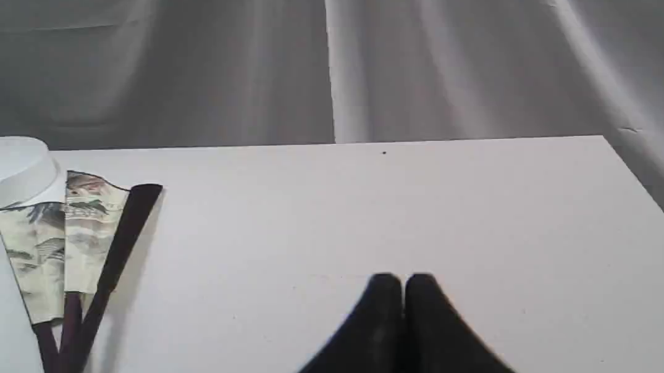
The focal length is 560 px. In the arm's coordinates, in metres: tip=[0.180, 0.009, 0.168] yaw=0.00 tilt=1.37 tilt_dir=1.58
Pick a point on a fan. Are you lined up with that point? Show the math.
Fan: pixel (68, 247)
Spot straight below the gripper: below the image
Error right in the image ≈ -0.273 m
Error up in the image ≈ 0.276 m
Image right, in the arm's axes = (cos(yaw), sin(yaw)) = (cos(0.00), sin(0.00)) = (1.000, 0.000)
Image up, in the arm's axes = (-sin(yaw), cos(yaw)) = (0.000, 1.000)
Move = error right · image right + error up · image up = -0.273 · (1.000, 0.000) + 0.276 · (0.000, 1.000) = (-0.273, 0.276) m
Goal = tip + move = (0.180, 0.009) + (-0.273, 0.276) = (-0.093, 0.285) m
Distance to move = √((-0.273)² + 0.276²) = 0.388 m
Lined up (within 0.02 m)? 0.388 ≥ 0.02, so no
